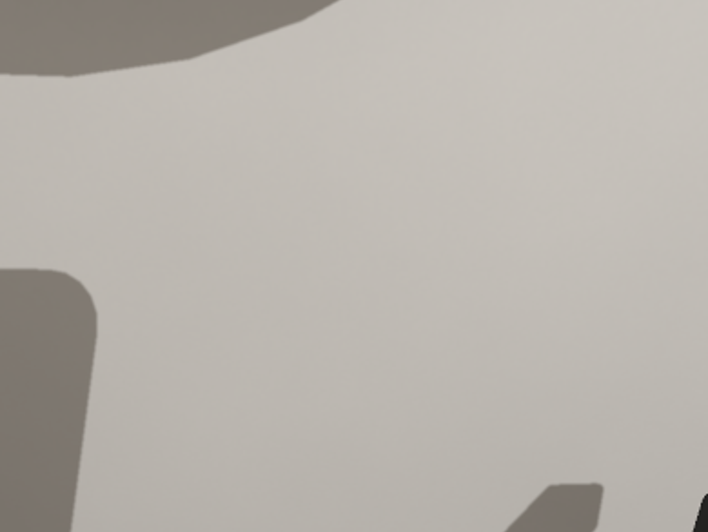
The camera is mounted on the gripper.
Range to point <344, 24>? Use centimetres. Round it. 9
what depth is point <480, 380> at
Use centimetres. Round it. 11
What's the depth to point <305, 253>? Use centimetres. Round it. 10
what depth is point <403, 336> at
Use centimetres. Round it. 10
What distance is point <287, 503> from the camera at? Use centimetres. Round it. 12
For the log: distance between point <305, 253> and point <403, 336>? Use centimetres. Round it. 2
